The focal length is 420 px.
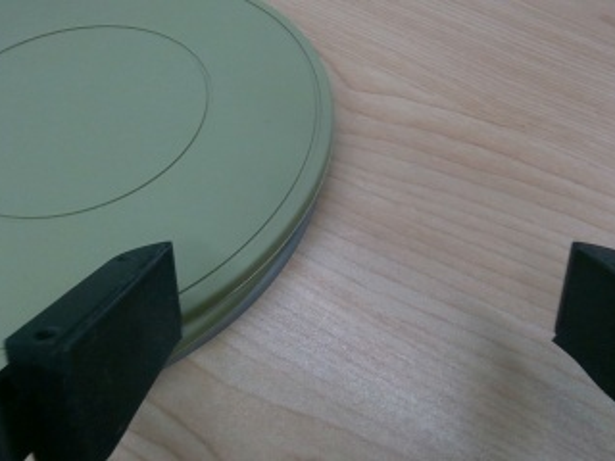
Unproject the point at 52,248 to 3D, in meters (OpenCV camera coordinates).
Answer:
(-0.059, 0.004, 0.099)

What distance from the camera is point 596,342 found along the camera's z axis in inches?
2.97

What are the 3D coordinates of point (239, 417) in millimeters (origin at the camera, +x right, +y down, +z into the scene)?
(-17, 46, 103)

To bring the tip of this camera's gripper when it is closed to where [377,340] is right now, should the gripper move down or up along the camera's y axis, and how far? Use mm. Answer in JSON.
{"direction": "down", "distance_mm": 21}

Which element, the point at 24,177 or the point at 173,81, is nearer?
the point at 24,177

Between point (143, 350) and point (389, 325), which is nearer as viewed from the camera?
point (143, 350)

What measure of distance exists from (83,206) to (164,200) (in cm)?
1.9

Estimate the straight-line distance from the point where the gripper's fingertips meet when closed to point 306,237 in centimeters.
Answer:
2.3

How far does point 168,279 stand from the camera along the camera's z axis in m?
0.084

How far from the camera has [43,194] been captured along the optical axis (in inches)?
4.17

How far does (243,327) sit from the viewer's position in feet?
0.374

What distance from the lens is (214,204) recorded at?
11.8 centimetres

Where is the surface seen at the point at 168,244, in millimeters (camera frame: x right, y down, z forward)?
(-28, 3, 85)

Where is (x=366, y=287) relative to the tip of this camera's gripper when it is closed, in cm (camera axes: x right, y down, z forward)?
(0.2, 0.8, 0.8)

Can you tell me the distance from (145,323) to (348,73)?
0.414 ft

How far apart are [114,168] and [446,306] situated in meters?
0.098

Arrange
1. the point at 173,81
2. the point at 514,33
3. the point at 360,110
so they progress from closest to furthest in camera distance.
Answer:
the point at 173,81 → the point at 360,110 → the point at 514,33

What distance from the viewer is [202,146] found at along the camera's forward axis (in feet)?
0.416

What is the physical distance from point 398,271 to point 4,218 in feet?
0.334

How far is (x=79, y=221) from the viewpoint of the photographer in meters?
0.102

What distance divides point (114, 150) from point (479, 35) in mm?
154

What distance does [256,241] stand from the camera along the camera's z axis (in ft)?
0.370

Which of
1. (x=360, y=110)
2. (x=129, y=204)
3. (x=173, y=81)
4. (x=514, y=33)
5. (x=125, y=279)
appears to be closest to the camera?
(x=125, y=279)

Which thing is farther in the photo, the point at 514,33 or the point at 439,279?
the point at 514,33

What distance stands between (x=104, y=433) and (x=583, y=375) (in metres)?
0.112

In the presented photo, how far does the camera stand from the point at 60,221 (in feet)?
0.336

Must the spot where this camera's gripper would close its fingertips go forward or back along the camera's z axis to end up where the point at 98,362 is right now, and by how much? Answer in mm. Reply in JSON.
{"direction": "back", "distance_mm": 47}
